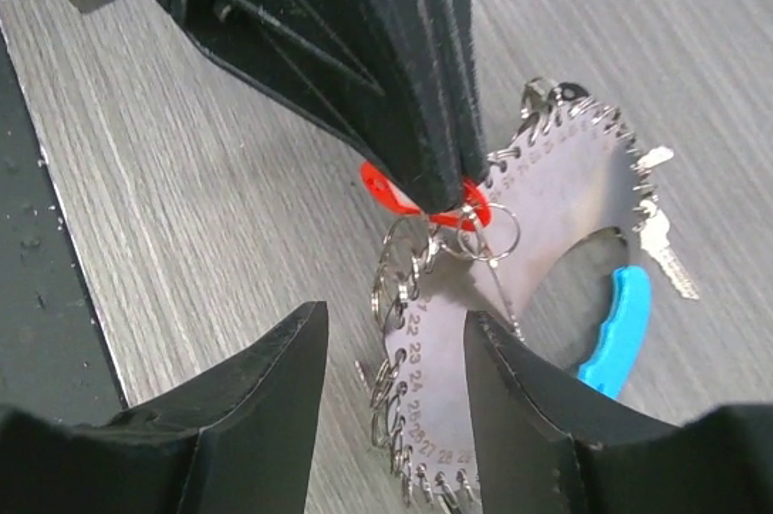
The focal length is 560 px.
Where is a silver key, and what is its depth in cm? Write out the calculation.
Pixel: (654, 229)
Opposite edges: (641, 201), (680, 296)
Size in pixels = √((680 − 641)² + (296 − 201)²) = 103 px
Actual size ≈ 4.9 cm
Distance from the camera = focal length × actual size ÷ size in pixels = 560 × 4.9 ÷ 103 = 26.6 cm
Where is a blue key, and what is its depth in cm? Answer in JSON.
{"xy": [604, 372], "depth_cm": 23.2}
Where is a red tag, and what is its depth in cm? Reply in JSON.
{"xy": [382, 198], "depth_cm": 17.9}
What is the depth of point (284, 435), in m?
0.103
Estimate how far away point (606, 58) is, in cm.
29.1
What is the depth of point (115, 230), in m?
0.241
